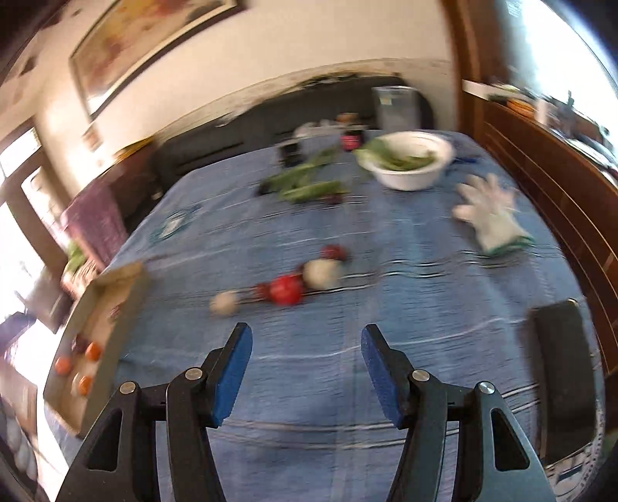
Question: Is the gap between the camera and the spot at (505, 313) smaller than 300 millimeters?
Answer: Yes

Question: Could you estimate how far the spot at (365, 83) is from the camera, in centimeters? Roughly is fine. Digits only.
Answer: 96

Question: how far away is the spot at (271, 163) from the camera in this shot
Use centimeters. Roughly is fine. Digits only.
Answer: 55

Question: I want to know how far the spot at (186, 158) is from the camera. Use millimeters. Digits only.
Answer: 1366

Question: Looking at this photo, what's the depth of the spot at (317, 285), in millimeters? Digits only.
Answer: 239

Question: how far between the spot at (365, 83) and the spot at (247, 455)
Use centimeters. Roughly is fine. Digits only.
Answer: 144

